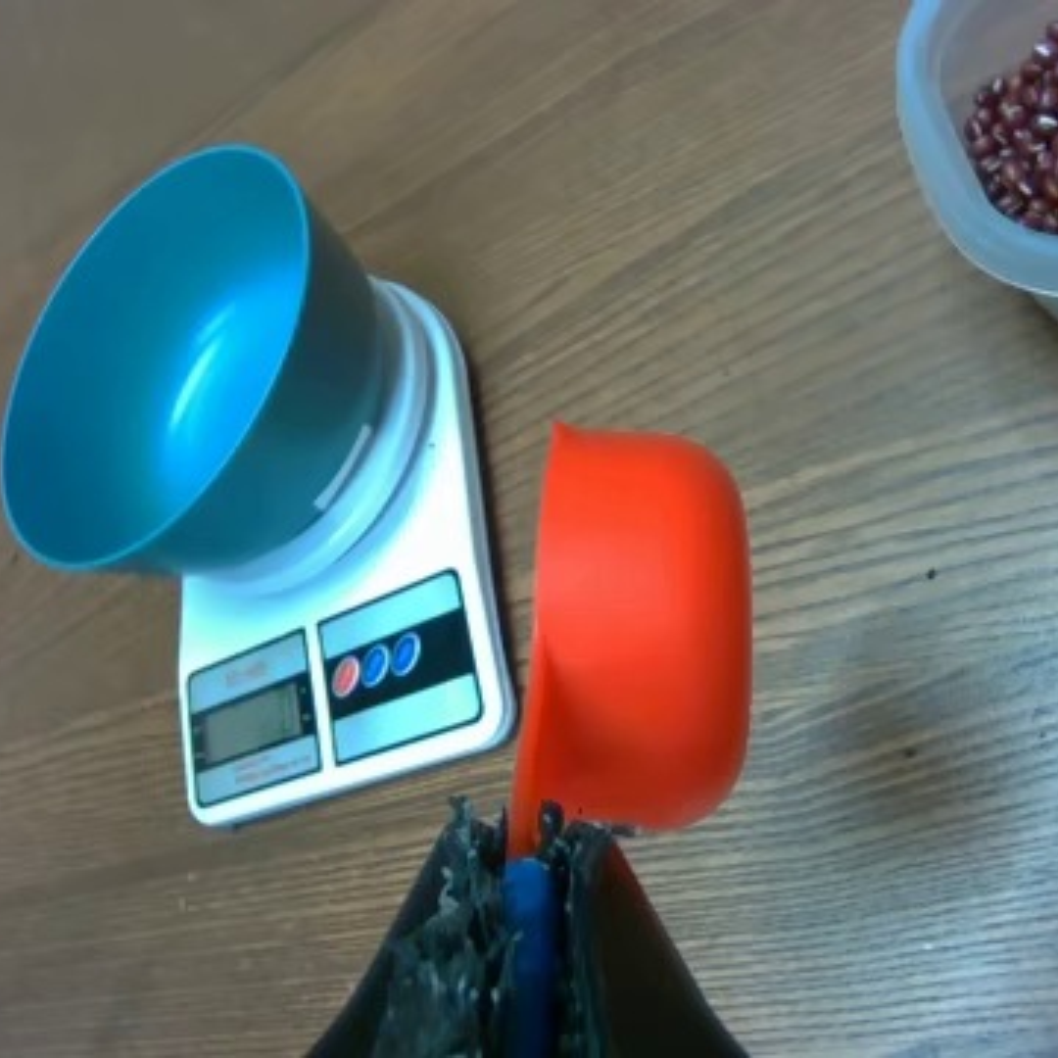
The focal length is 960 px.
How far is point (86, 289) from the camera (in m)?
0.39
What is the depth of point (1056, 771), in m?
0.24
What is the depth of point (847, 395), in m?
0.31
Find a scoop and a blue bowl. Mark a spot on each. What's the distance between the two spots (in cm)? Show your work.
Scoop: at (639, 689), depth ~ 10.3 cm
Blue bowl: at (195, 395), depth ~ 42.0 cm
Offset across the image ~ 18.4 cm
Depth offset = 42.0 - 10.3 = 31.7 cm
Total distance = sqrt(offset across the image**2 + depth offset**2) = sqrt(18.4**2 + 31.7**2) = 36.7 cm
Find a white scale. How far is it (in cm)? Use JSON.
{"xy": [345, 680], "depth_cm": 35.5}
